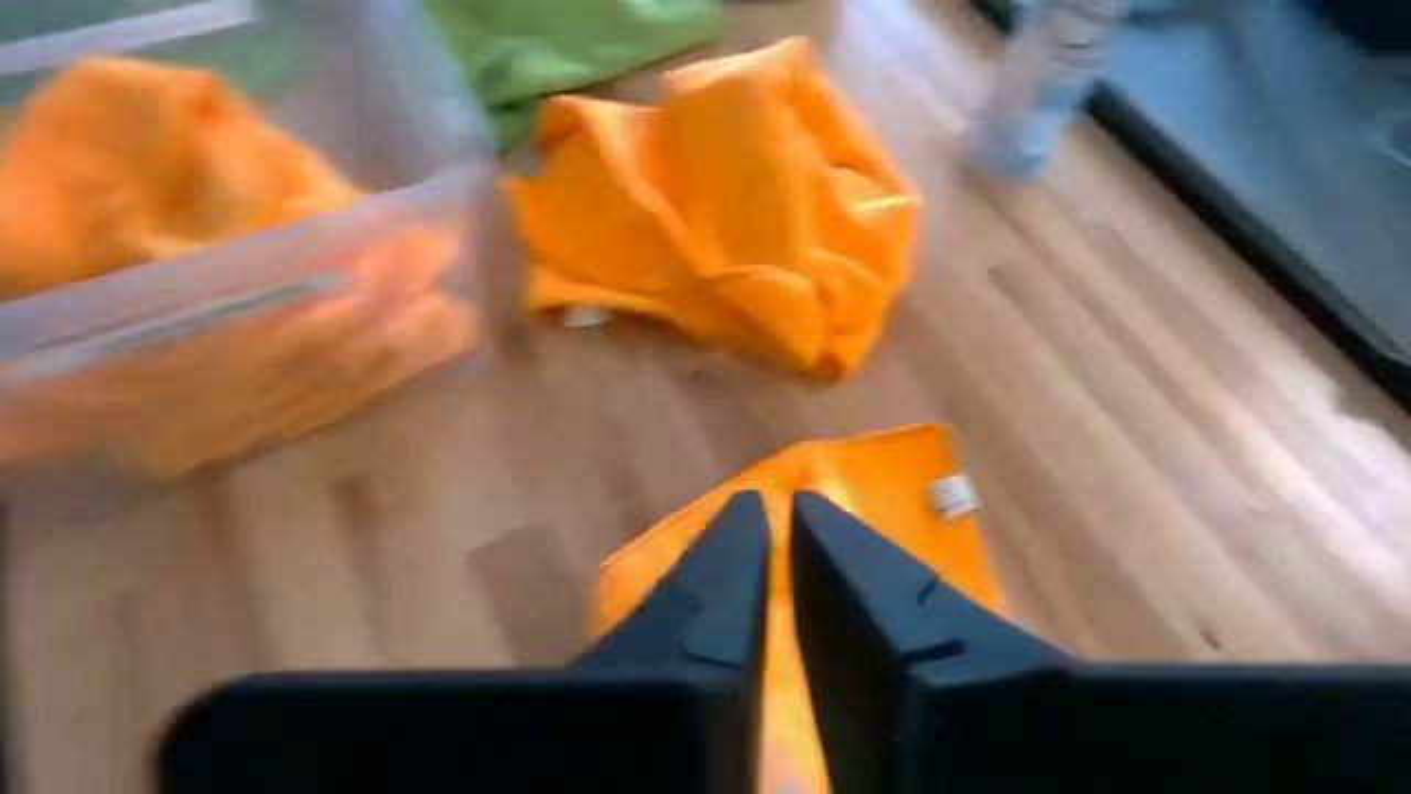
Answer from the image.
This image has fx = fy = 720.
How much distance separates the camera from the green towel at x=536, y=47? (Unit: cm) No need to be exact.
49 centimeters
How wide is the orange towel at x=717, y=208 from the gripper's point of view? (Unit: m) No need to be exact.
0.24 meters
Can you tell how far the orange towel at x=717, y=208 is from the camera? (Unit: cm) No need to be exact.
43 centimeters
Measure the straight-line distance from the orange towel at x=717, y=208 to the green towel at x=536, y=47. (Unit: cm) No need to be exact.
19 centimeters
